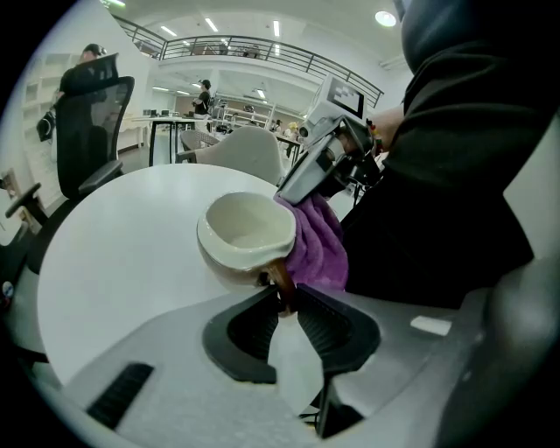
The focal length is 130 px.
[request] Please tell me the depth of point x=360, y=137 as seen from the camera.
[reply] The distance between the lens and point x=360, y=137 is 5.1 inches.
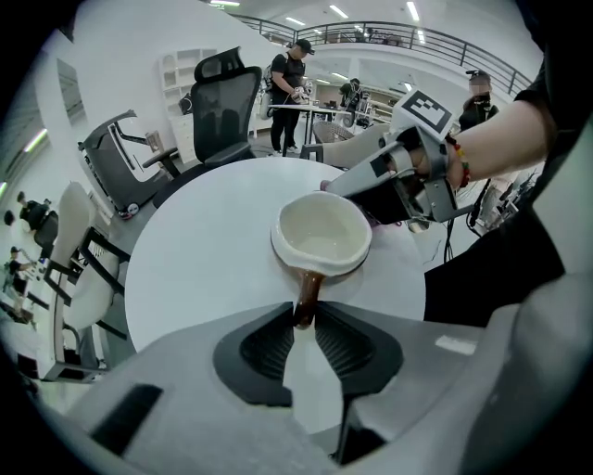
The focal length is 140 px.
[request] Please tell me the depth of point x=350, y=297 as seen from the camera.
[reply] The distance between the lens and point x=350, y=297 is 6.5 inches.
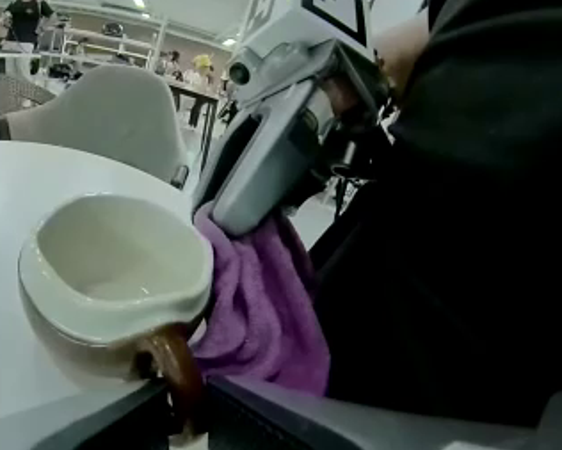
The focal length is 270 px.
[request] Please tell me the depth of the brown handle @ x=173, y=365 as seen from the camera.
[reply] The distance between the lens and the brown handle @ x=173, y=365 is 3.4 inches.
